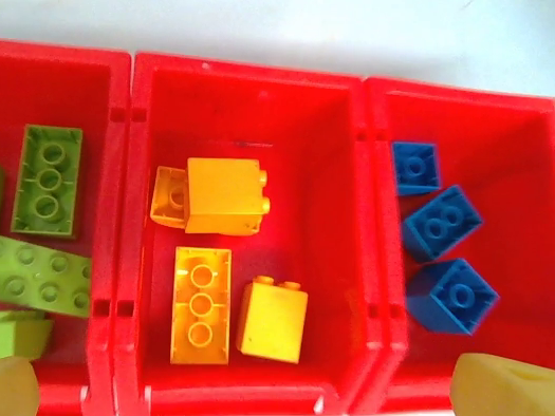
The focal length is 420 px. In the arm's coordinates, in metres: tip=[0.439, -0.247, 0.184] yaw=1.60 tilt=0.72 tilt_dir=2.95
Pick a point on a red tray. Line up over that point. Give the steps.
Red tray: pixel (122, 183)
Spot straight below the gripper: (195, 351)
Gap right in the picture: about -0.038 m
Gap up in the picture: about 0.075 m
Picture right, in the arm's axes = (cos(yaw), sin(yaw)) = (cos(1.60), sin(1.60)) = (-0.029, 1.000)
Picture up, in the arm's axes = (-sin(yaw), cos(yaw)) = (-1.000, -0.029)
Move = gap right * picture right + gap up * picture up = -0.038 * (-0.029, 1.000) + 0.075 * (-1.000, -0.029) = (-0.074, -0.040) m
New position = tip + move = (0.439, -0.247) + (-0.074, -0.040) = (0.365, -0.287) m
Length of the move = sqrt((-0.074)^2 + (-0.040)^2) = 0.084 m
Lined up before moving (within 0.02 m)? 0.084 >= 0.02, so no
